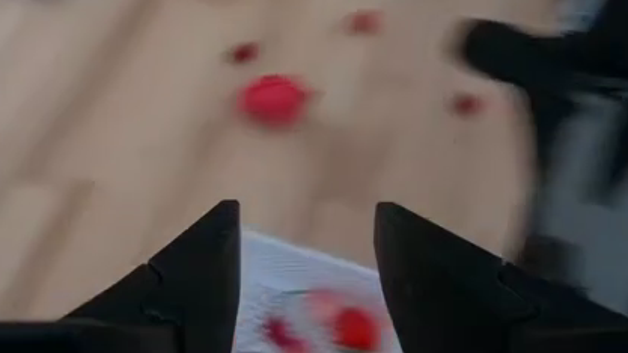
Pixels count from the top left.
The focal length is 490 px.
From the look of it, the small red cherry at (271,95) is four hundred seventy-two millimetres from the camera.
Measured sideways from the fingers, the position of the small red cherry at (271,95) is four millimetres to the left.
